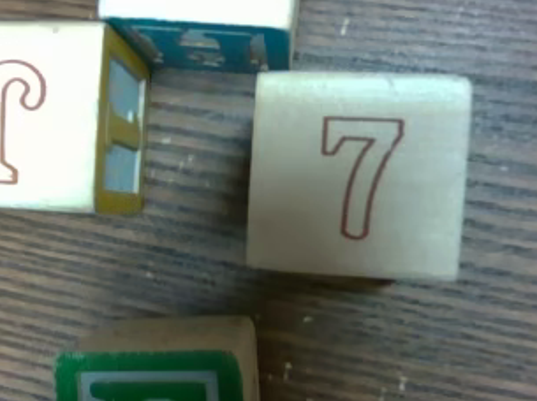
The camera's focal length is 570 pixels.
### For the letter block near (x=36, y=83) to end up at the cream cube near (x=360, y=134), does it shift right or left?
right

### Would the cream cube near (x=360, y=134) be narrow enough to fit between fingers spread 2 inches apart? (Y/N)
Y

